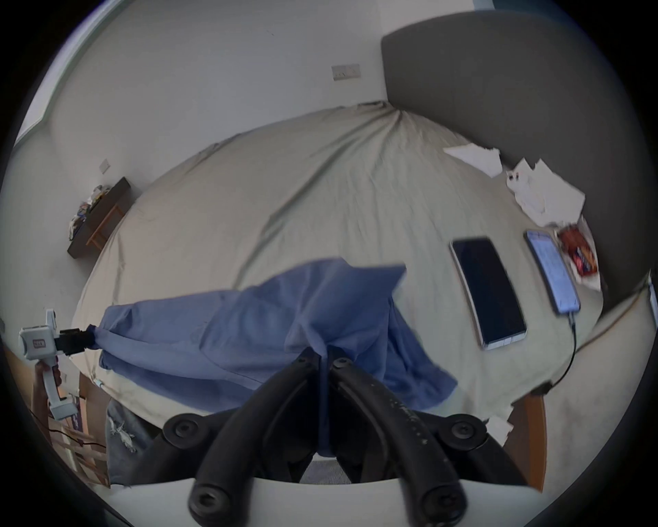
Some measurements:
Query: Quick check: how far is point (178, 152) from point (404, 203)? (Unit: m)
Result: About 1.652 m
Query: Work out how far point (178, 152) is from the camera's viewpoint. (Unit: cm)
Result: About 103.3 cm
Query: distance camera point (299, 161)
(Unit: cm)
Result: About 49.8 cm
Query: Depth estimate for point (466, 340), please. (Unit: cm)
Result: About 17.0 cm
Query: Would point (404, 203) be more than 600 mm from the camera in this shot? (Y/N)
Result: N
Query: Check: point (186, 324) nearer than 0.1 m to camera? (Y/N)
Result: N
